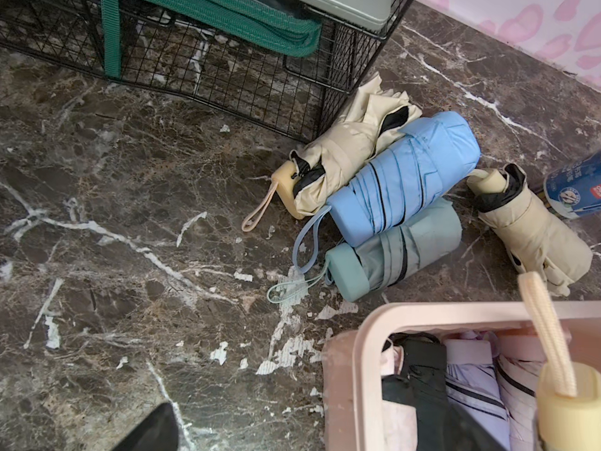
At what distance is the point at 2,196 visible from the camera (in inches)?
10.80

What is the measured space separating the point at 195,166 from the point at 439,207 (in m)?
0.262

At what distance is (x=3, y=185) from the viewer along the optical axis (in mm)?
277

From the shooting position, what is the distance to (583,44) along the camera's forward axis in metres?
0.510

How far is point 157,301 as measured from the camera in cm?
28.1

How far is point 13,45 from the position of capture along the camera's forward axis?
1.010ft

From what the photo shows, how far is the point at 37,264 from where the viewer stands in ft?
0.875

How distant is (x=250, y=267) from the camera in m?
0.310

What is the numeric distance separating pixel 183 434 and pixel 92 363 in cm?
9.5

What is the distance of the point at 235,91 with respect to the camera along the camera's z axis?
0.356 metres

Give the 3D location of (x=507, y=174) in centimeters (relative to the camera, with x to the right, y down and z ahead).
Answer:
(25.1, -5.7, 37.2)

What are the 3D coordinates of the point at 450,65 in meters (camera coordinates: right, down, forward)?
(0.218, -0.217, 0.458)

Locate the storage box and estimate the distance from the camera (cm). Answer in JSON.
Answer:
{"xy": [499, 310], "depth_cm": 19.8}

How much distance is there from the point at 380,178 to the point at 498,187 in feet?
0.544

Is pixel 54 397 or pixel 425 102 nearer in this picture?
pixel 54 397

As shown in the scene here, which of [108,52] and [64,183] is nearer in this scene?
[108,52]

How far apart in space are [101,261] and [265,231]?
15.0 cm

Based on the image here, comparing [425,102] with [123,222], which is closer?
[123,222]
